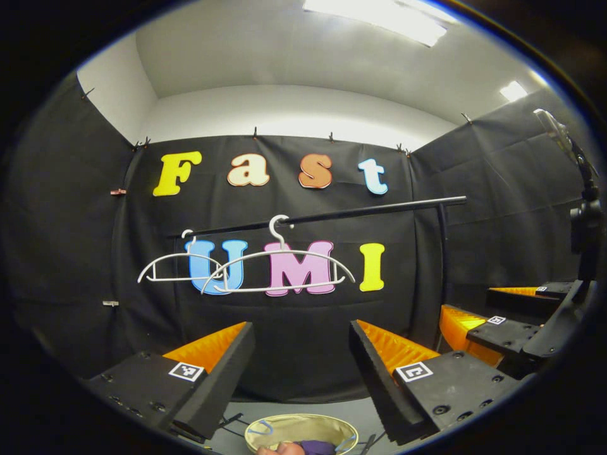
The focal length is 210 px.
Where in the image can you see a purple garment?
(317,447)

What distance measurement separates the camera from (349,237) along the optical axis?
3.489 ft

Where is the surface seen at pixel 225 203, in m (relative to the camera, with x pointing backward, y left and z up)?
(-1.002, 0.410, 0.146)

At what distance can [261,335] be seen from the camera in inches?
34.13

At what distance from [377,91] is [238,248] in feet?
7.851

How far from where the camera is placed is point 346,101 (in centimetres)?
168.7

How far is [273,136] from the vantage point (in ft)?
3.759

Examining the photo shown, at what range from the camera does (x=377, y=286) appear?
40.76 inches

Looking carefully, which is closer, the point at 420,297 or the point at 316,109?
the point at 420,297

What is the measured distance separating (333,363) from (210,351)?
1153mm

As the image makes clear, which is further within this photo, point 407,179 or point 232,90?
point 232,90

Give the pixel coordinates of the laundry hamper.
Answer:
(262, 431)

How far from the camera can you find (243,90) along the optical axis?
1.545m

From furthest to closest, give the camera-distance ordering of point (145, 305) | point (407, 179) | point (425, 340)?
point (407, 179), point (425, 340), point (145, 305)

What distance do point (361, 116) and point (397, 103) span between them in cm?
72.6

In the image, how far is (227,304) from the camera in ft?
2.869

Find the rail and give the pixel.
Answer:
(328, 217)

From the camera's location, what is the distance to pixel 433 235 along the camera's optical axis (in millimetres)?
1032

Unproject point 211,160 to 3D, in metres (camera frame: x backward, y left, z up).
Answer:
(-1.033, 0.533, 0.442)

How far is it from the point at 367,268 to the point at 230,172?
0.963 meters
